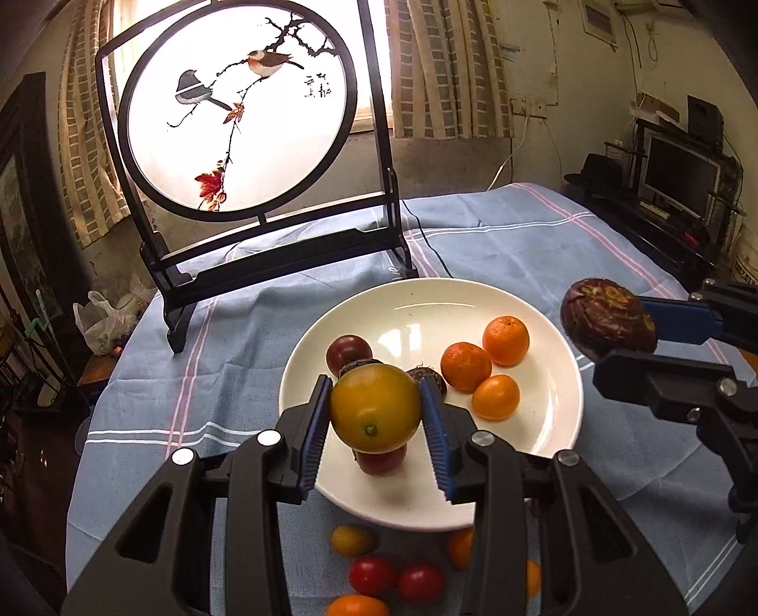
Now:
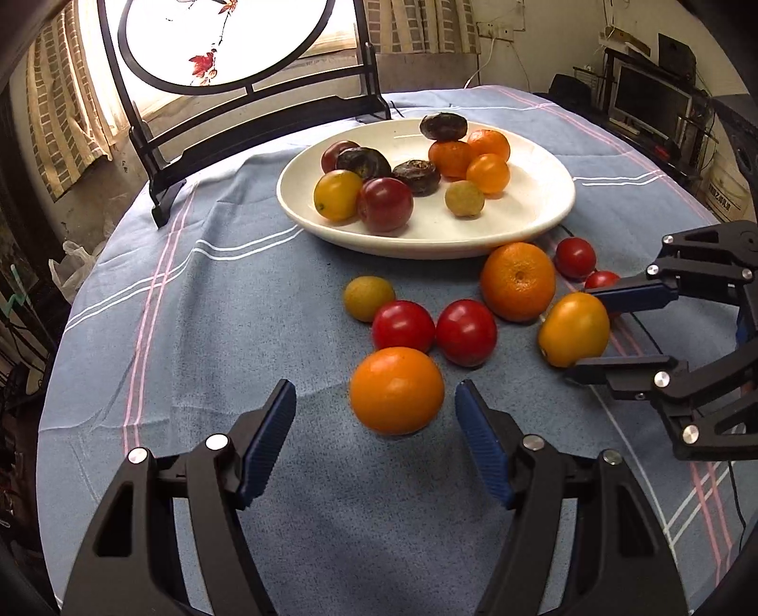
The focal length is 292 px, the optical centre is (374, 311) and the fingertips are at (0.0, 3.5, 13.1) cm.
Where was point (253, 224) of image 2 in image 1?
[260, 404]
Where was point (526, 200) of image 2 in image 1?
[532, 419]
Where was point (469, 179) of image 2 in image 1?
[477, 404]
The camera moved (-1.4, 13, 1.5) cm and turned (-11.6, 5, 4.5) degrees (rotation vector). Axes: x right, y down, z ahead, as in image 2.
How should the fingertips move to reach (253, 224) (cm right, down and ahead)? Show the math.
Same point in image 1: (260, 404)
Lens distortion: too large to triangulate
Depth ≈ 24.8 cm
Right of the camera ≈ -11.4 cm
Down from the camera ≈ -8.2 cm
Offset = (right, down, depth) − fingertips = (-11.4, -8.2, 24.8) − (0.0, 3.5, 13.1) = (-11.4, -11.7, 11.7) cm
Is that point where the fingertips would close? no
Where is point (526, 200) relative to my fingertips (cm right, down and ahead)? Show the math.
Same point in image 1: (532, 419)
Lens distortion: too large to triangulate
Depth ≈ 21.1 cm
Right of the camera ≈ 12.9 cm
Down from the camera ≈ -9.5 cm
Offset = (right, down, depth) − fingertips = (12.9, -9.5, 21.1) − (0.0, 3.5, 13.1) = (12.9, -13.0, 8.0) cm
Is that point where the fingertips would close? no
